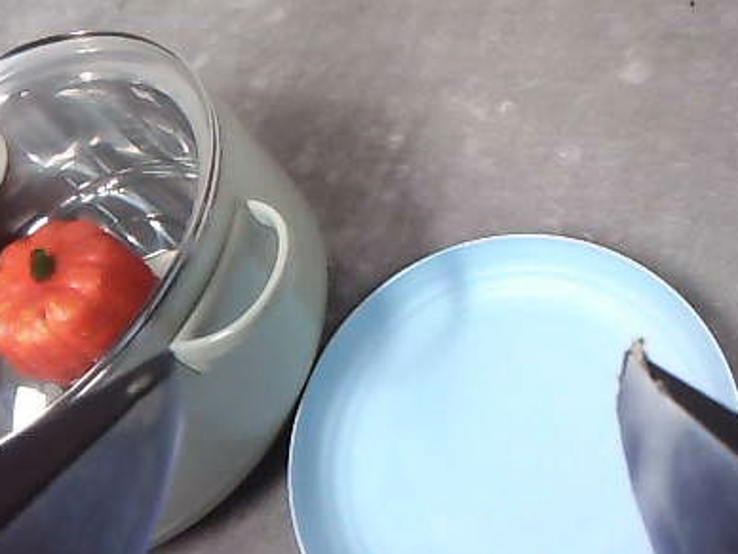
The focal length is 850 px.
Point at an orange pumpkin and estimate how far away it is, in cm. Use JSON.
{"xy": [67, 288], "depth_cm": 39.7}
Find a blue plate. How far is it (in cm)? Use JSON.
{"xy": [459, 469], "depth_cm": 39.1}
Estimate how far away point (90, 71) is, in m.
0.452
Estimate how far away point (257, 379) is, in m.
0.377
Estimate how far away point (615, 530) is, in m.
0.353
